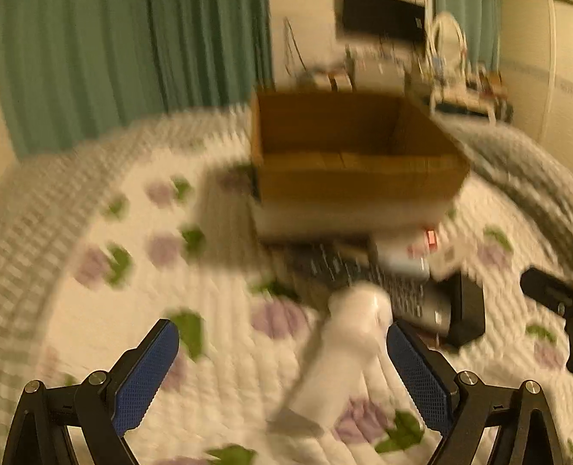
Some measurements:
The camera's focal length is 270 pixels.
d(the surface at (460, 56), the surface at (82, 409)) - 280.7 cm
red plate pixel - not in view
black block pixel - (468, 311)
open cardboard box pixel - (356, 169)
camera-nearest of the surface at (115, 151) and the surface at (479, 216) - the surface at (479, 216)
